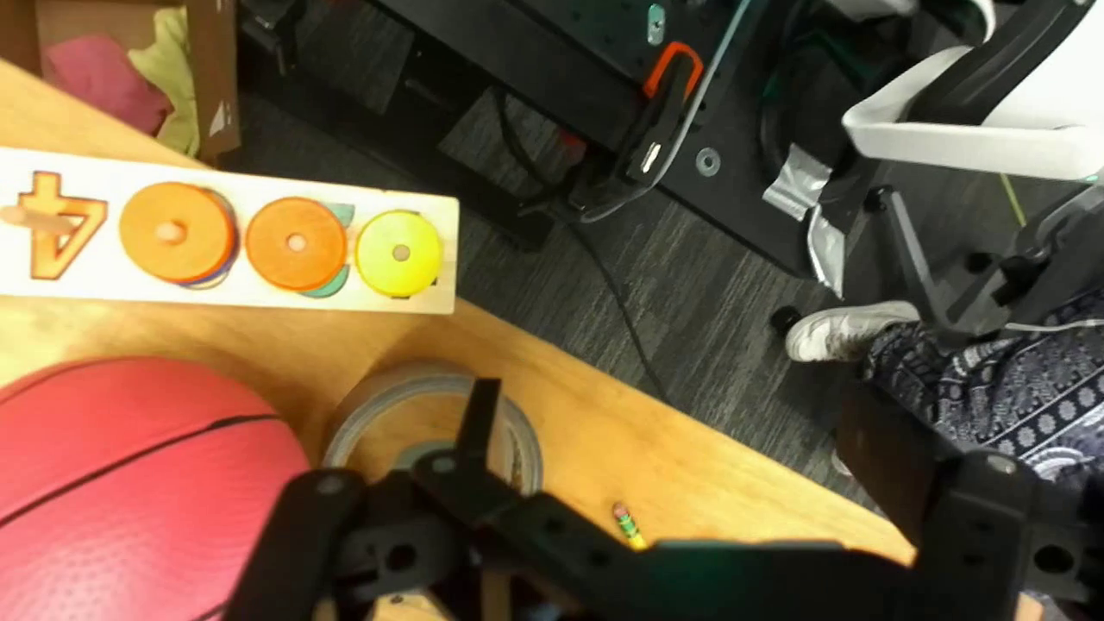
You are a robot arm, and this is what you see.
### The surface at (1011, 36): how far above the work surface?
about 0.065 m

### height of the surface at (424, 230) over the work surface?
about 0.021 m

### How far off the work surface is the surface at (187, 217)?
about 0.033 m

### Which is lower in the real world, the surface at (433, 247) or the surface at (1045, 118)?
the surface at (433, 247)

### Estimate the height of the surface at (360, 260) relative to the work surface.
about 0.022 m

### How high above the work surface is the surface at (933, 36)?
about 0.026 m

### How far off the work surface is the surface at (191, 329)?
about 0.000 m

